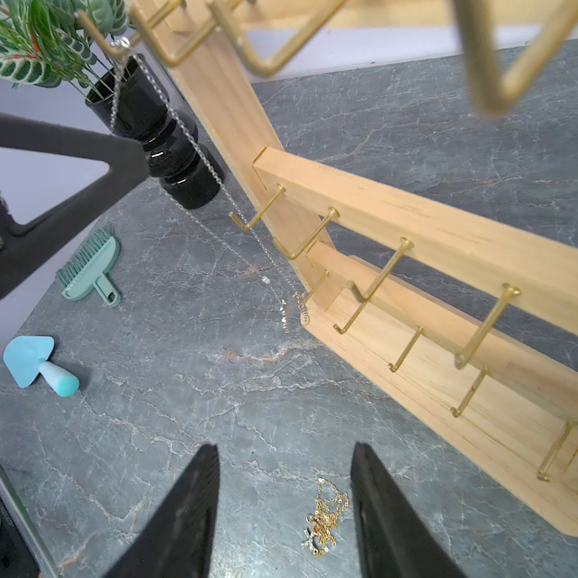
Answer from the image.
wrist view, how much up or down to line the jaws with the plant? Up 13.5 cm
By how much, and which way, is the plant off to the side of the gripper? Left 25.7 cm
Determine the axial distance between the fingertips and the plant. 34.2 cm
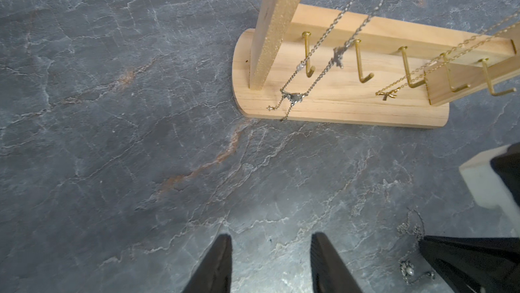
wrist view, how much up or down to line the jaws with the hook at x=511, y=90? Up 1.6 cm
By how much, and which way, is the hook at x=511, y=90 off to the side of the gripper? Right 23.4 cm
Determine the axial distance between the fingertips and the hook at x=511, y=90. 13.9 cm
